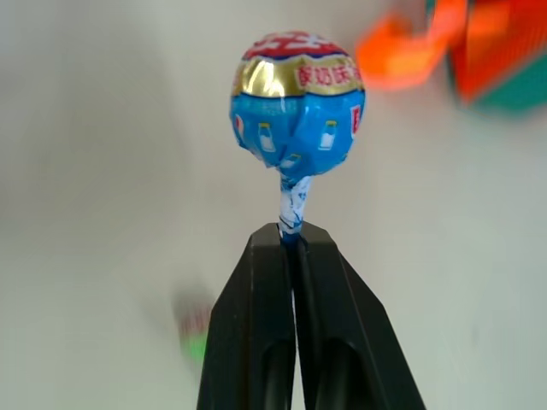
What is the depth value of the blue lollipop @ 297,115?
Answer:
~2.7 inches
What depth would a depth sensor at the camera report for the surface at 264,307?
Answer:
~2.5 inches
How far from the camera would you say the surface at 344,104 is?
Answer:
~2.8 inches
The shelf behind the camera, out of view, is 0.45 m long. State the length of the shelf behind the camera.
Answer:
0.45 m
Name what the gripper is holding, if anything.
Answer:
A wrapped lollipop
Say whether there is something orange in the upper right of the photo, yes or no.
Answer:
Yes
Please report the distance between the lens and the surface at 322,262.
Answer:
~2.8 inches
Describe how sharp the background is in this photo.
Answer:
Blurry and out of focus
